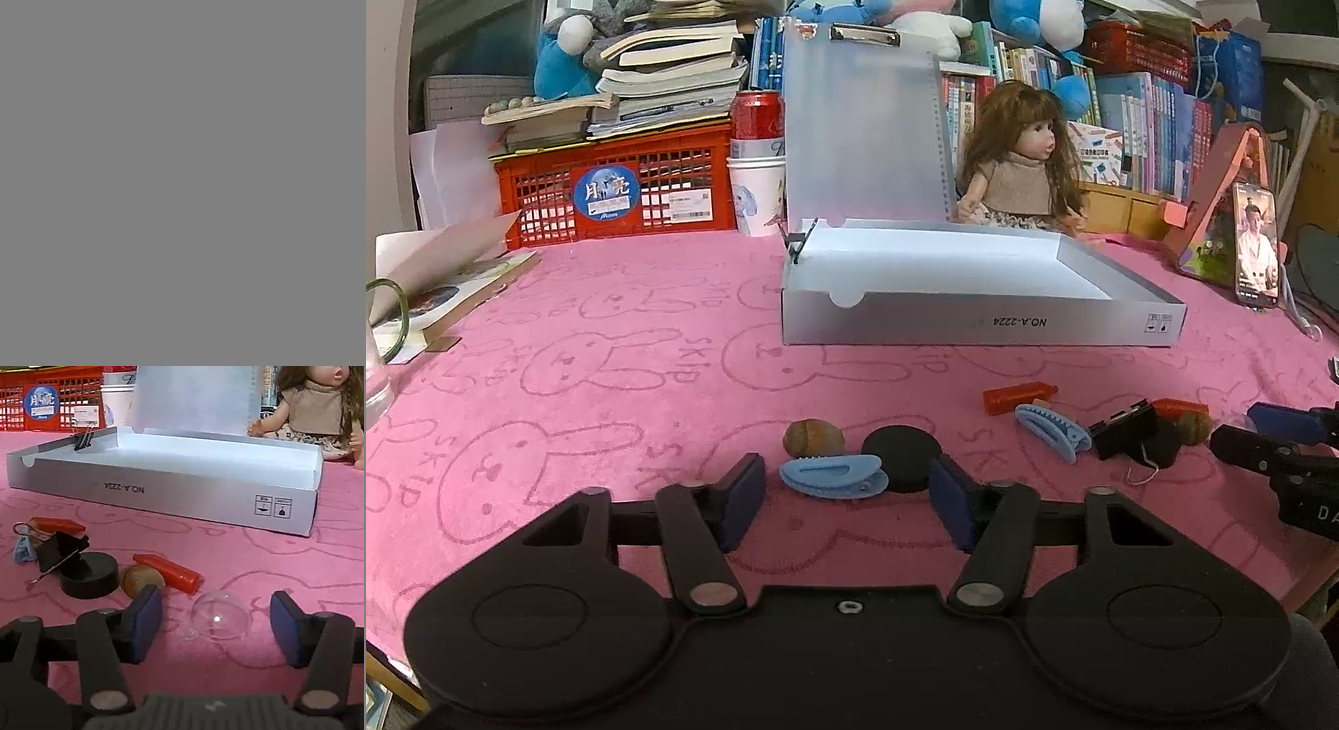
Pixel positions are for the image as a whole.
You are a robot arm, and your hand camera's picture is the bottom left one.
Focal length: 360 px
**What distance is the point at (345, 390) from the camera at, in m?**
Approximately 0.48m

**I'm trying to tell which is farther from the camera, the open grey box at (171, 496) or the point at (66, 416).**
The point at (66, 416)

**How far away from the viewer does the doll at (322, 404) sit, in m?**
Approximately 0.50m

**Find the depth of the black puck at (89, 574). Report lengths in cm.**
Approximately 19cm

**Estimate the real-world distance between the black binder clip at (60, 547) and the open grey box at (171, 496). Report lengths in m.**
Approximately 0.11m

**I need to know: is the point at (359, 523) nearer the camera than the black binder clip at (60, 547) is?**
Nope

